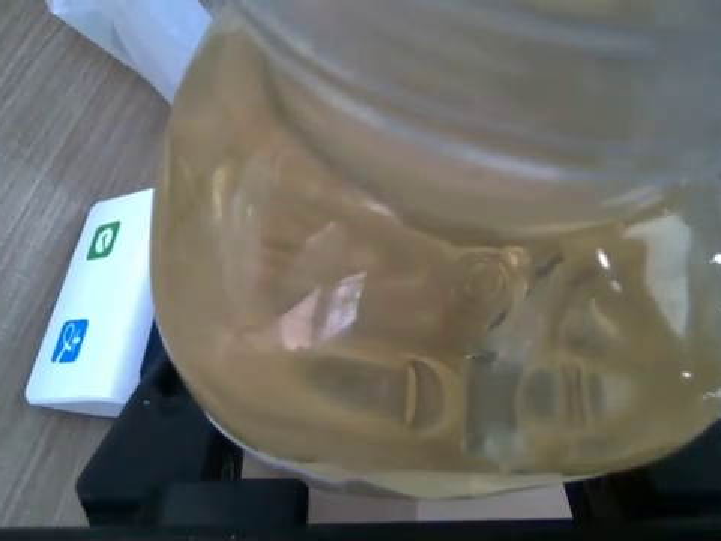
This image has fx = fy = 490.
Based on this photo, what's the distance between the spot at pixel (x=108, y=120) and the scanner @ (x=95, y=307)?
Around 11.6 cm.
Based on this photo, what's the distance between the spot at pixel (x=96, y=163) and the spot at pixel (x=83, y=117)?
Around 2.4 cm.
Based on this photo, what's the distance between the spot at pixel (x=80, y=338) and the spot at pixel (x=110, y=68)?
Around 15.9 cm.
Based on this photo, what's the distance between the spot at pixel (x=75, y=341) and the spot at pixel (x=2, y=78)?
Around 12.7 cm.
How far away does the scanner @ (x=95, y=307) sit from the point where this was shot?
Around 20.4 cm.
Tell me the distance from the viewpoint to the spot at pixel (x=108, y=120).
Around 26.2 cm.
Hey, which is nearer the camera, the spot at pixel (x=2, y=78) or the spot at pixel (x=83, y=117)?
The spot at pixel (x=2, y=78).
